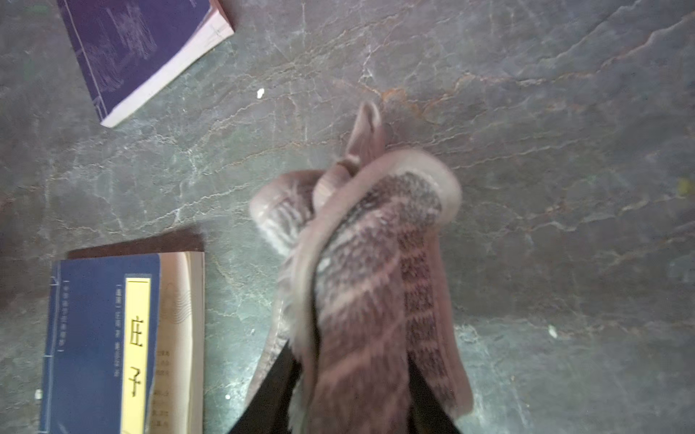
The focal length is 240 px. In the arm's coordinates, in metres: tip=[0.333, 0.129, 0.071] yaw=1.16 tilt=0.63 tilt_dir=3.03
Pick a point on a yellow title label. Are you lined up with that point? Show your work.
Yellow title label: at (136, 317)
Going straight down, the gripper lands at: (365, 313)
Offset right in the image ≈ -0.147 m
Offset up in the image ≈ -0.004 m
Image right, in the arm's axes = (cos(yaw), sin(yaw)) = (cos(1.16), sin(1.16)) = (0.399, 0.917)
Image up, in the arm's axes = (-sin(yaw), cos(yaw)) = (-0.917, 0.399)
Move = offset right × image right + offset up × image up = -0.147 × (0.399, 0.917) + (-0.004) × (-0.917, 0.399) = (-0.055, -0.136) m
Goal = tip + move = (0.333, 0.129) + (-0.055, -0.136) = (0.278, -0.007) m
Length of the move = √((-0.055)² + (-0.136)²) = 0.147 m
Lined up (within 0.02 m)? 0.147 ≥ 0.02, so no
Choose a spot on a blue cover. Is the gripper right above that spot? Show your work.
Blue cover: at (83, 357)
Going straight down, the gripper lands at: (365, 313)
Offset right in the image ≈ -0.204 m
Offset up in the image ≈ -0.037 m
Image right, in the arm's axes = (cos(yaw), sin(yaw)) = (cos(1.16), sin(1.16)) = (0.399, 0.917)
Image up, in the arm's axes = (-sin(yaw), cos(yaw)) = (-0.917, 0.399)
Move = offset right × image right + offset up × image up = -0.204 × (0.399, 0.917) + (-0.037) × (-0.917, 0.399) = (-0.047, -0.202) m
Goal = tip + move = (0.333, 0.129) + (-0.047, -0.202) = (0.286, -0.073) m
Length of the move = √((-0.047)² + (-0.202)²) = 0.207 m
Lined up (within 0.02 m)? 0.207 ≥ 0.02, so no
